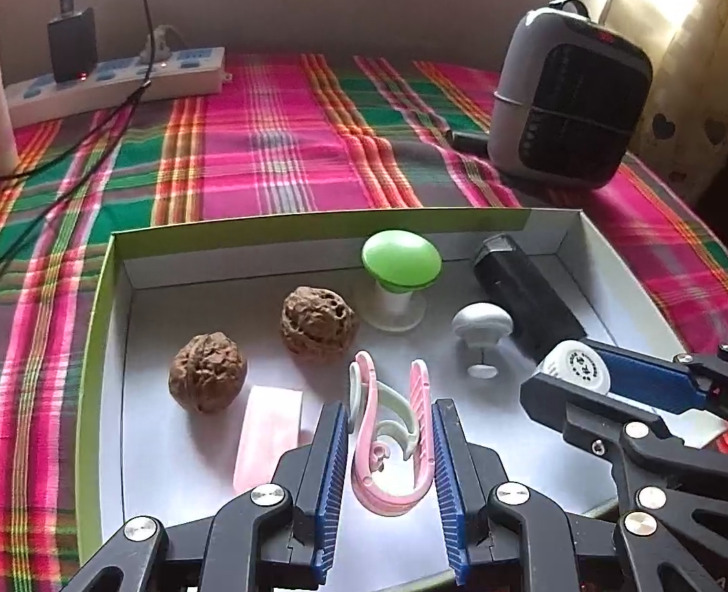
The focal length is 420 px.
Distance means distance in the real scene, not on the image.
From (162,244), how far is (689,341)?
298 millimetres

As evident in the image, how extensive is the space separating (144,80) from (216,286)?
241 millimetres

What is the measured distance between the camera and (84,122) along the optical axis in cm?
28.1

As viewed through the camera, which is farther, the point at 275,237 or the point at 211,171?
the point at 211,171

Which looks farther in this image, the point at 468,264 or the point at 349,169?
the point at 349,169

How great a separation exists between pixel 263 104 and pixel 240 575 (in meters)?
0.340

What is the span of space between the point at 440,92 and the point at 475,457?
405 mm

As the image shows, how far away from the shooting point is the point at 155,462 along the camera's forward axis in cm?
12.8

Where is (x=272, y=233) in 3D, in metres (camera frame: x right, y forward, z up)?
(-0.039, 0.176, 0.027)

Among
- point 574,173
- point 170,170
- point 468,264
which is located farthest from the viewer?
point 574,173

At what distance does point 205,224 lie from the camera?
16.4cm

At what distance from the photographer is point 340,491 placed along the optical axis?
95 mm

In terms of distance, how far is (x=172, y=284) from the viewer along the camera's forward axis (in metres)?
0.178

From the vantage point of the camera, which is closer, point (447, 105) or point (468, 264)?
point (468, 264)

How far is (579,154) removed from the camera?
0.878 feet

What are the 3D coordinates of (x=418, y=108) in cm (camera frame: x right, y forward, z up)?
(4.8, 36.0, 17.2)

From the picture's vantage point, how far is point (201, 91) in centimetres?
32.3

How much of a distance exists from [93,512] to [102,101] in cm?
34.7

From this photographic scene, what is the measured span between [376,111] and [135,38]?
1.072 ft

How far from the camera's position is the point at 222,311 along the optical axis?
0.577 feet

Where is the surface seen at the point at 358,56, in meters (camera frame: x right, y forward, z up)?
(-0.010, 0.451, 0.286)

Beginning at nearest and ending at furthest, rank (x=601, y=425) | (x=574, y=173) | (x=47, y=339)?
(x=601, y=425) → (x=47, y=339) → (x=574, y=173)

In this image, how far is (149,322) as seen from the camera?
16.6 centimetres
